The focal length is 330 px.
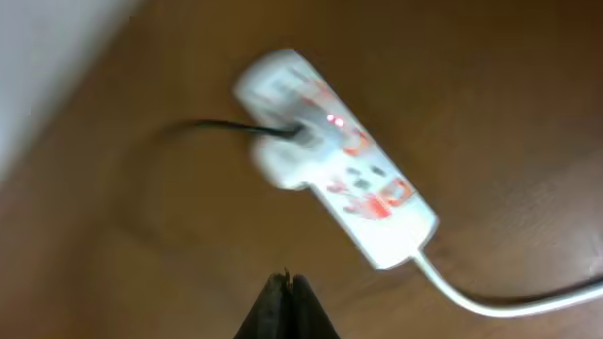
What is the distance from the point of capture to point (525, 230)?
0.282 meters

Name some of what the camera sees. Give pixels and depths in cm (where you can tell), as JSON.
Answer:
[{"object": "cable", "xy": [261, 129]}, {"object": "socket", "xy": [361, 185], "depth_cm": 28.9}]

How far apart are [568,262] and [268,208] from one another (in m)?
0.262

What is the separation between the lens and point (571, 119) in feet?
0.881

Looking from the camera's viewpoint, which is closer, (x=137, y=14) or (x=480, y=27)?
(x=480, y=27)

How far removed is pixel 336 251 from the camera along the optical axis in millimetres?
326

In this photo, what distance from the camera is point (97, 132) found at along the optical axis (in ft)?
1.312

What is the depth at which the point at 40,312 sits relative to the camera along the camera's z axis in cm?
44.6

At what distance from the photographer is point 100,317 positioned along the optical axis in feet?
1.363

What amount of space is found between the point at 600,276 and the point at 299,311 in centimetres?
31.4

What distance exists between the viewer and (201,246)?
1.205ft

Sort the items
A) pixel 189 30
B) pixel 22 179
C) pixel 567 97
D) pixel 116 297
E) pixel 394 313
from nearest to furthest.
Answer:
pixel 567 97
pixel 394 313
pixel 189 30
pixel 116 297
pixel 22 179

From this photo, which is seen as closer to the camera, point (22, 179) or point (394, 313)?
point (394, 313)

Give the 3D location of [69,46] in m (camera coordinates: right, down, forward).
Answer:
(-0.267, -0.141, 0.370)

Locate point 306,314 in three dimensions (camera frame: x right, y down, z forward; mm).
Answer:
(1, 30, 69)

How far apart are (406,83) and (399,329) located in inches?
8.93

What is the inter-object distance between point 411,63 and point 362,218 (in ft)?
0.473

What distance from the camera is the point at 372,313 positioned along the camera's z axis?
1.051 ft
